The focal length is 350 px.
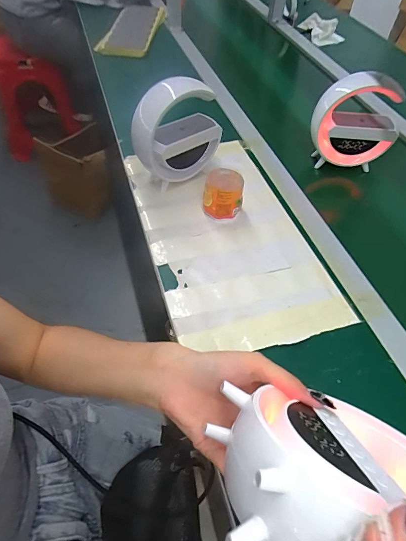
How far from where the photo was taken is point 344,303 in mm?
486

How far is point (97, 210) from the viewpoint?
5.173ft

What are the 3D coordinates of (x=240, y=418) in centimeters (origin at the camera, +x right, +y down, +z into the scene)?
(2.7, 10.5, 25.0)

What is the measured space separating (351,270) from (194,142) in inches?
12.53

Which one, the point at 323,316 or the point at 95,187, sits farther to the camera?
the point at 95,187

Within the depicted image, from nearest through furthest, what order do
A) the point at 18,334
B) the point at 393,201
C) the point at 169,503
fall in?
the point at 18,334
the point at 169,503
the point at 393,201

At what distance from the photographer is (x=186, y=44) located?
1.02m

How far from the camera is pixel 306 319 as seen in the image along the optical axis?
1.511 feet

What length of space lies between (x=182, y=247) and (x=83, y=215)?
121.1 centimetres

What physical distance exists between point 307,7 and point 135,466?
58.10 inches

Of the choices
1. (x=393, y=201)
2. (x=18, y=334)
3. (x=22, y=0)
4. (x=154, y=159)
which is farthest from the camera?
(x=22, y=0)

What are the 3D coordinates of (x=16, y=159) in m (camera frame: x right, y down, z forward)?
(-0.984, -0.586, 1.878)

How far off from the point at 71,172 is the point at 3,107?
2.315ft

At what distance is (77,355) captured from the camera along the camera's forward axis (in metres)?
0.36

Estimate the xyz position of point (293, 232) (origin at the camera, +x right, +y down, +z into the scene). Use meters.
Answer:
(0.145, -0.061, 0.572)

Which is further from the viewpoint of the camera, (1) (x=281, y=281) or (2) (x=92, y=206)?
(2) (x=92, y=206)

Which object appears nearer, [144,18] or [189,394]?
[189,394]

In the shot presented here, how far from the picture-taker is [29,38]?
1.60m

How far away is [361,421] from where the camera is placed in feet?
0.94

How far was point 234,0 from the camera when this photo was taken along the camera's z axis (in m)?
1.42

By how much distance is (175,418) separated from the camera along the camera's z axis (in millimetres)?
279

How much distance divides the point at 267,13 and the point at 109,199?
35.32 inches

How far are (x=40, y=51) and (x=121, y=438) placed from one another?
1763mm
